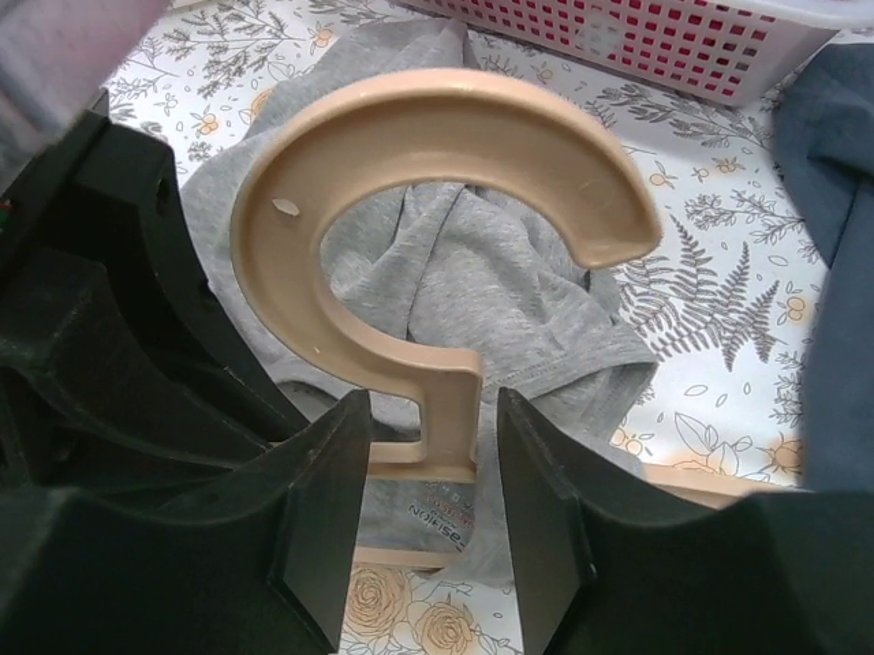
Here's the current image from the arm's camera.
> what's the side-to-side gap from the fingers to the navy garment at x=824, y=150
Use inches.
right: 8.8
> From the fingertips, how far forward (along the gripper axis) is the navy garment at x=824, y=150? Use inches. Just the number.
7.8
